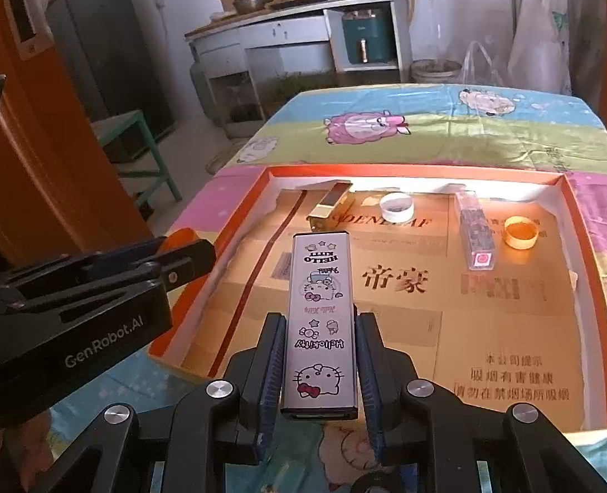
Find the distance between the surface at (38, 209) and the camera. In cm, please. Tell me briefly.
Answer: Looks like 24.4 centimetres.
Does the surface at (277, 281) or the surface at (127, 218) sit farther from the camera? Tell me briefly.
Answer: That's the surface at (127, 218).
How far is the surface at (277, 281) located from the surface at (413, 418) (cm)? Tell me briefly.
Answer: Estimated: 20.6 centimetres.
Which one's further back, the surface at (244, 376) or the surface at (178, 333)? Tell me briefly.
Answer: Probably the surface at (178, 333).
